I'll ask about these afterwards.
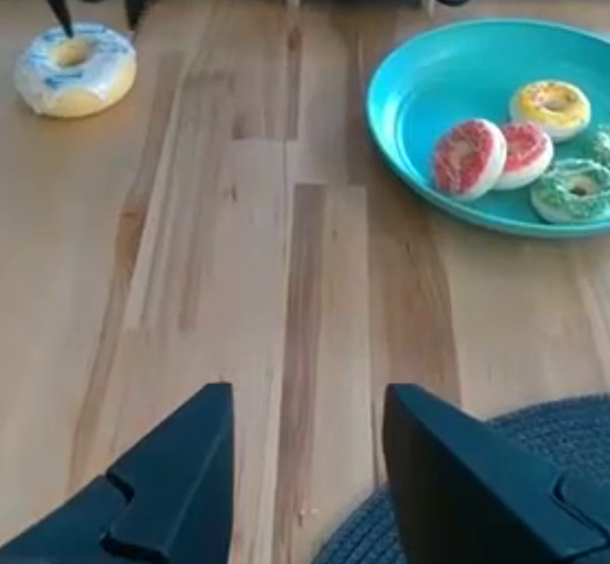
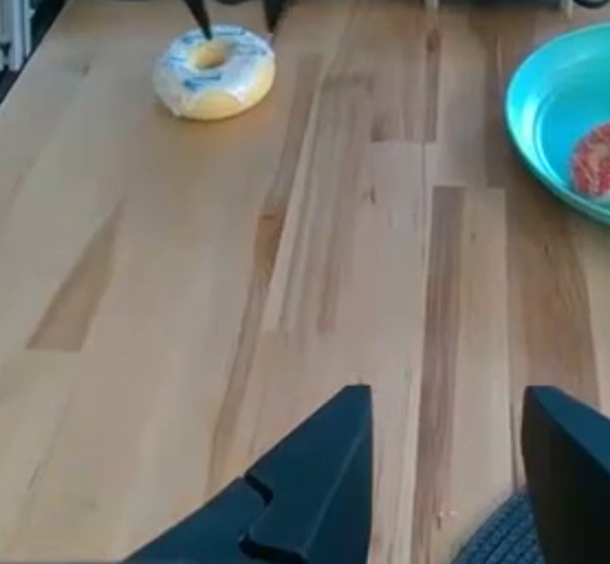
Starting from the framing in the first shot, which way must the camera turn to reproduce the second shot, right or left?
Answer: Left
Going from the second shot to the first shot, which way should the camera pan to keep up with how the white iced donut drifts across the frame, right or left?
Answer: Left
